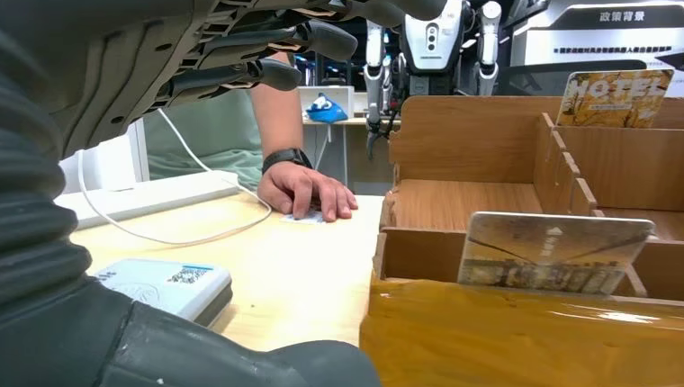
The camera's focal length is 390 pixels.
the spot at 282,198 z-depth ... 464 mm
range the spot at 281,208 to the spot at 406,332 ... 333 mm
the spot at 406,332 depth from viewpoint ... 148 mm
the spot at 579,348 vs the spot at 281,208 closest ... The spot at 579,348
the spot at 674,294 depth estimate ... 156 mm
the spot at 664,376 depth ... 133 mm
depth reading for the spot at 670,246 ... 150 mm
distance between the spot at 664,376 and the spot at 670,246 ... 49 mm
